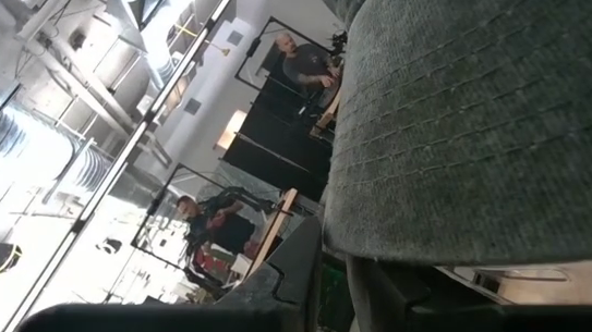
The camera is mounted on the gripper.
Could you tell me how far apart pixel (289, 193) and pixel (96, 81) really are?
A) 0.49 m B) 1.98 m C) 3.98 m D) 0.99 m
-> B) 1.98 m
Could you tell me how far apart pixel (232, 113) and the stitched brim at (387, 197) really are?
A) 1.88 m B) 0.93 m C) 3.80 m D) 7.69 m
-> C) 3.80 m
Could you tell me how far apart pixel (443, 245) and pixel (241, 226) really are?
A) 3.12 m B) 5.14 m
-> A) 3.12 m
